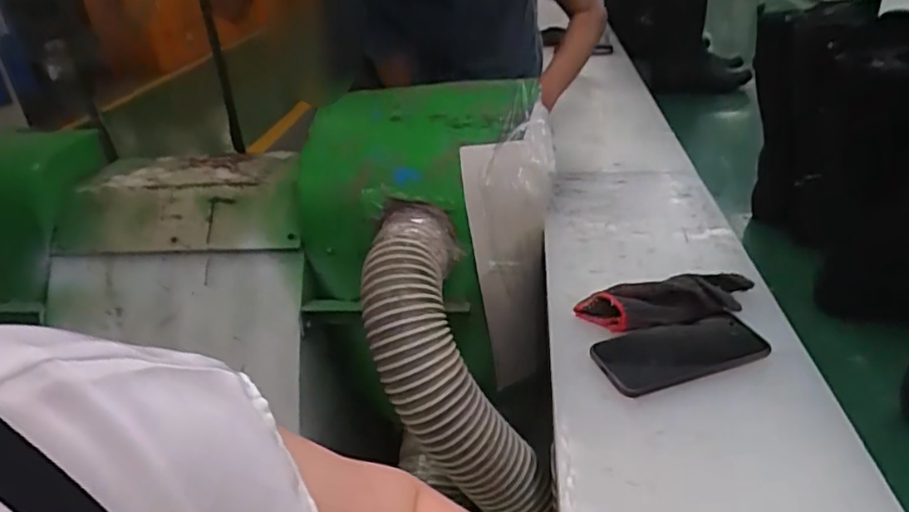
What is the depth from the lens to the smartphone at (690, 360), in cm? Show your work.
Opposite edges: (604, 373), (751, 328)
Actual size parallel to the image plane: about 14.9 cm
Size in the image = sqrt((751 - 604)^2 + (373 - 328)^2) = 154 px
Focal length: about 640 px
Distance = focal length * actual size / size in the image = 640 * 14.9 / 154 = 61.9 cm
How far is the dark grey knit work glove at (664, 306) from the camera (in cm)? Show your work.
Opposite edges: (573, 312), (754, 284)
Actual size parallel to the image plane: about 19.2 cm
Size in the image = sqrt((754 - 573)^2 + (312 - 284)^2) = 183 px
Distance = focal length * actual size / size in the image = 640 * 19.2 / 183 = 67.1 cm
